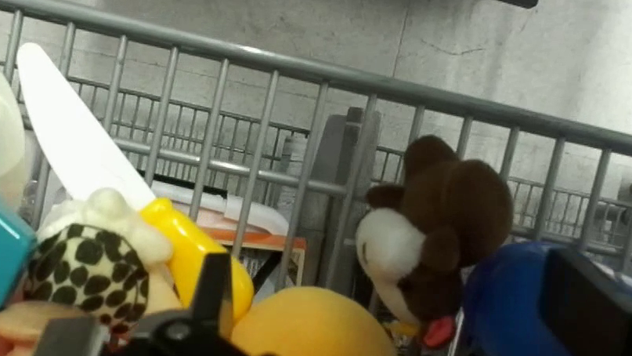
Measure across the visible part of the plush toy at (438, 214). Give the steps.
Actual size ≈ 6.3 cm
Edge pixels: (386, 305), (469, 160)
Size in pixels = √((469 - 386)² + (305 - 160)²) = 167 px
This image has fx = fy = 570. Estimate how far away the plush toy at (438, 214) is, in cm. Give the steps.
Depth = focal length · actual size / size in pixels = 570 · 6.3 / 167 = 21.5 cm
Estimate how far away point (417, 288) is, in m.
0.207
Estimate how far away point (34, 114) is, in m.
0.219
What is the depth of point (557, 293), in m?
0.153
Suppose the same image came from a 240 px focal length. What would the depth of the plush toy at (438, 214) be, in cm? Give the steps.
Depth = focal length · actual size / size in pixels = 240 · 6.3 / 167 = 9.1 cm
